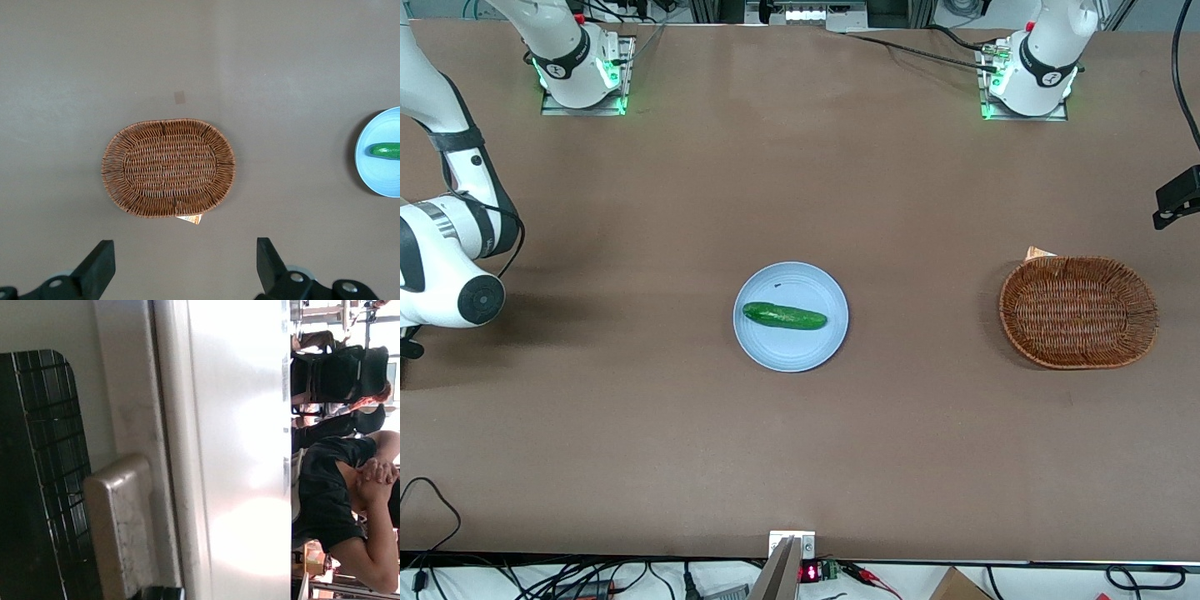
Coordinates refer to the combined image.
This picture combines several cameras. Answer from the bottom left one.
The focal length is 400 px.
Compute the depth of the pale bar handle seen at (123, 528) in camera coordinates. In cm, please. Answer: Approximately 13.9 centimeters.
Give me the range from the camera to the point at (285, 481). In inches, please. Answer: Roughly 12.9 inches.
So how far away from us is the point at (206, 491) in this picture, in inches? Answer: Somewhere near 6.6 inches.
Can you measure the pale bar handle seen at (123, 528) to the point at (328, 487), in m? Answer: Approximately 1.339 meters.
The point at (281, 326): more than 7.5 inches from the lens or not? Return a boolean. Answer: True
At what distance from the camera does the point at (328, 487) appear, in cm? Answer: Close to 138.7 centimeters.
